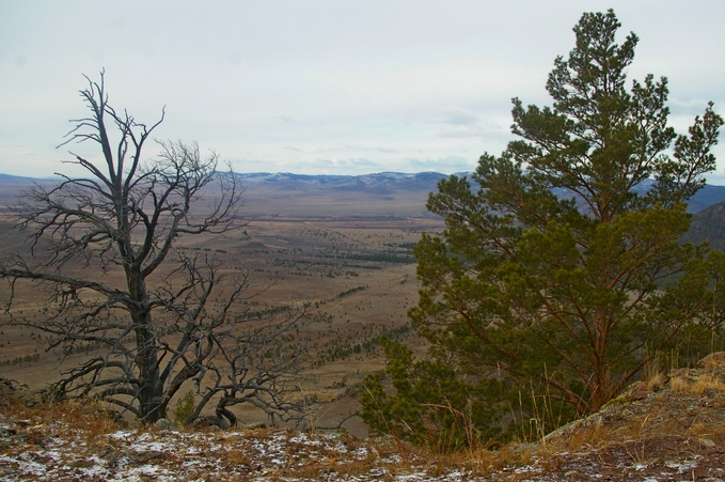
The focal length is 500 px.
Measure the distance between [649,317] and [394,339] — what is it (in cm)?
1754

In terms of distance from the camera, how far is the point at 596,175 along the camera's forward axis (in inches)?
404

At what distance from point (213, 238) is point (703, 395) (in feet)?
234

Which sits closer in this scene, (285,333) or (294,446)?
(294,446)

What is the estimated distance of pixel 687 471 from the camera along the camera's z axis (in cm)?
315

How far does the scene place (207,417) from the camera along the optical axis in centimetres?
709

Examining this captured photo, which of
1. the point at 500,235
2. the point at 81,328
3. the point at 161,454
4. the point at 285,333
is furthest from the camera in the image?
the point at 285,333

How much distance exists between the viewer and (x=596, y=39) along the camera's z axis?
11.5 metres

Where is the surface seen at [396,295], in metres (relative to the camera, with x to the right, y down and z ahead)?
(2.78, 4.44, 40.62)

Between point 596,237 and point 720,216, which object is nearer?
point 596,237

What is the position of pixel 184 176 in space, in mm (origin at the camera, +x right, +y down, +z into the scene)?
(-3007, -1074, 8606)

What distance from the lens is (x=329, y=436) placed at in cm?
465

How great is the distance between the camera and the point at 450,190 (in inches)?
448

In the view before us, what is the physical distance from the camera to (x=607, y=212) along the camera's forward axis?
10959mm

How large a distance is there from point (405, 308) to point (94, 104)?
29298mm

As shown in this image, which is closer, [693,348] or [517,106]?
[693,348]

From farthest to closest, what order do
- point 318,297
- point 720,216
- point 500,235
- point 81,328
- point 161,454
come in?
point 720,216 → point 318,297 → point 500,235 → point 81,328 → point 161,454

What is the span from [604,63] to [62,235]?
37.0 feet

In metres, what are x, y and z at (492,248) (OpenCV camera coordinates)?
(2.94, 0.18, 11.26)

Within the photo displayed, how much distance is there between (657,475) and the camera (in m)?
3.15

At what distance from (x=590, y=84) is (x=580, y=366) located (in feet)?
21.2

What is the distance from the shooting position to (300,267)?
52036mm

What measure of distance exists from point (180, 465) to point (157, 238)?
572 centimetres
